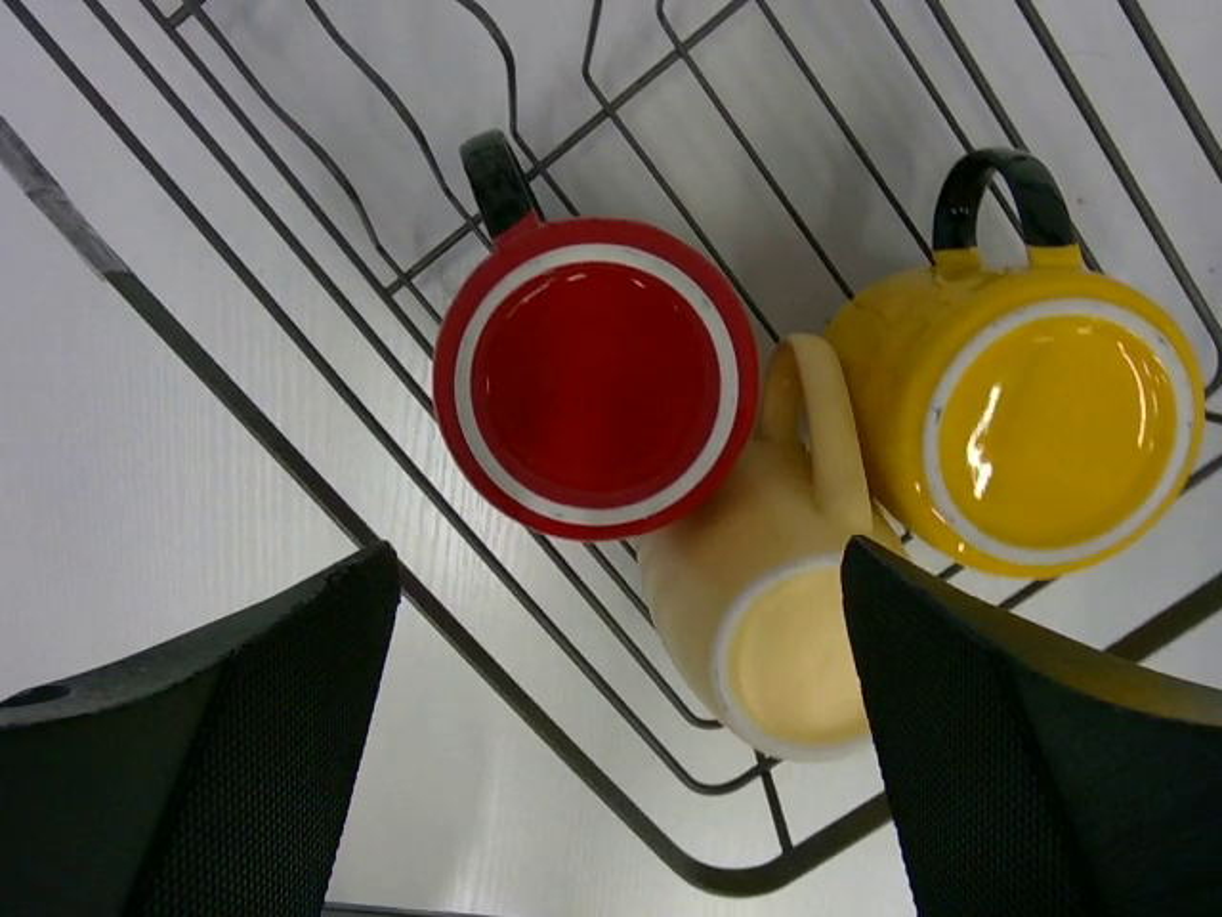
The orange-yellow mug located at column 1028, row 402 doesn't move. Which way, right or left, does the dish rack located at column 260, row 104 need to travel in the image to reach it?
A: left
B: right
B
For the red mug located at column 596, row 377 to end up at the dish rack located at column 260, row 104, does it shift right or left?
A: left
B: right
A
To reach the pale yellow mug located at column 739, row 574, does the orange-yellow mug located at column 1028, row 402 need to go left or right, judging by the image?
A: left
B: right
A
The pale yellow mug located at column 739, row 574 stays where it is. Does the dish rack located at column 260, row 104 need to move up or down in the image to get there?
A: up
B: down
B
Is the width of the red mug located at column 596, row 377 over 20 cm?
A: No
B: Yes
A
